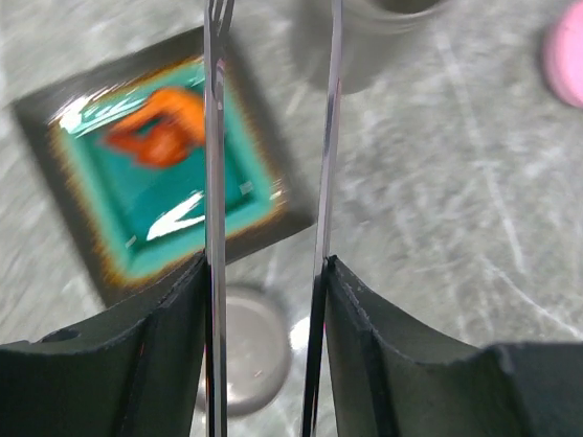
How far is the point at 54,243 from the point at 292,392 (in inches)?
10.47

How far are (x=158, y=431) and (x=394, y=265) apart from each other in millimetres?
348

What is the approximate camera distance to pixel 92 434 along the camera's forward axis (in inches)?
2.46

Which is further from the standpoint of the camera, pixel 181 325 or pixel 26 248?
pixel 26 248

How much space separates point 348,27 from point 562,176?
30.5cm

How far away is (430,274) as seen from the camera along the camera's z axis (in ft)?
1.36

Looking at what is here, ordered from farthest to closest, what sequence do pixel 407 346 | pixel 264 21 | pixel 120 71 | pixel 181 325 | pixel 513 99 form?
pixel 513 99 > pixel 264 21 > pixel 120 71 > pixel 181 325 > pixel 407 346

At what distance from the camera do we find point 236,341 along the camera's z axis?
384mm

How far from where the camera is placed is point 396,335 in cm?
7.9

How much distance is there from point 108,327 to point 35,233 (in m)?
0.35

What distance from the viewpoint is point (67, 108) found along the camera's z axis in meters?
0.36

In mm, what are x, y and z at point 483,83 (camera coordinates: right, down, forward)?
(197, -140, 420)

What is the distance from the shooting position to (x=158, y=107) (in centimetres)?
36.7

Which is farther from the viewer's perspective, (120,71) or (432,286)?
(432,286)

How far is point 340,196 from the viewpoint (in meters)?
0.40

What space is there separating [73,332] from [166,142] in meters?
0.31

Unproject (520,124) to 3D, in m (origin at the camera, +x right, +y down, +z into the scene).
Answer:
(0.238, -0.097, 0.425)

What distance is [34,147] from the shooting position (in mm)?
351

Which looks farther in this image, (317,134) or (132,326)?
(317,134)

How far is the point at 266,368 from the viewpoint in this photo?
1.259ft

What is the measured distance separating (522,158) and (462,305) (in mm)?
165

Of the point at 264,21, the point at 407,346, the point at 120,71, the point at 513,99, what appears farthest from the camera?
the point at 513,99

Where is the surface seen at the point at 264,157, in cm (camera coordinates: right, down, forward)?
(-2.5, -5.7, 37.8)
